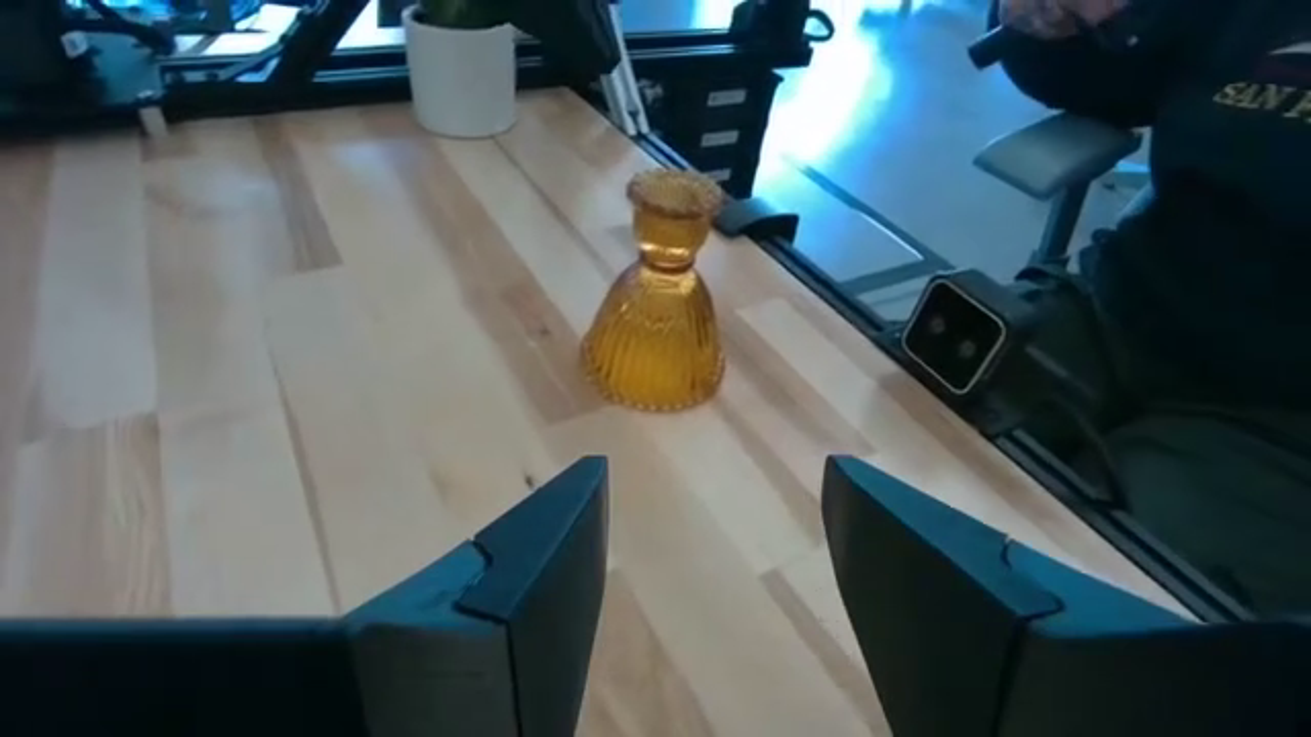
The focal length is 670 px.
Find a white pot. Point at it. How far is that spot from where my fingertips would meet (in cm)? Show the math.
Where the fingertips would meet: pixel (721, 491), depth ≈ 11.0 cm
White pot: pixel (461, 60), depth ≈ 46.9 cm
Forward = object depth - fingertip depth = 46.9 - 11.0 = 35.9 cm
Right of the fingertips ≈ -15.1 cm
Down from the fingertips ≈ -24.3 cm
Total distance = sqrt(forward^2 + right^2 + down^2) = sqrt(35.9^2 + (-15.1)^2 + (-24.3)^2) = 45.9 cm
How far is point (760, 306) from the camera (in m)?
0.377
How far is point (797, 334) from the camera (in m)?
0.360
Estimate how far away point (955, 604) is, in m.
0.068
